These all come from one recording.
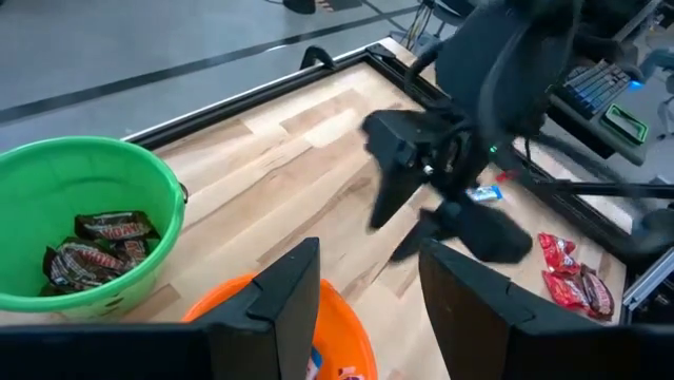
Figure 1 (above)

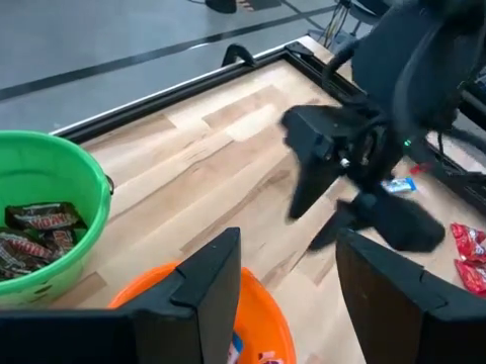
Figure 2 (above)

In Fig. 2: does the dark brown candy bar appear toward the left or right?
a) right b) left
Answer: b
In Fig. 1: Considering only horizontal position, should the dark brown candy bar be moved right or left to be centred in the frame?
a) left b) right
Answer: b
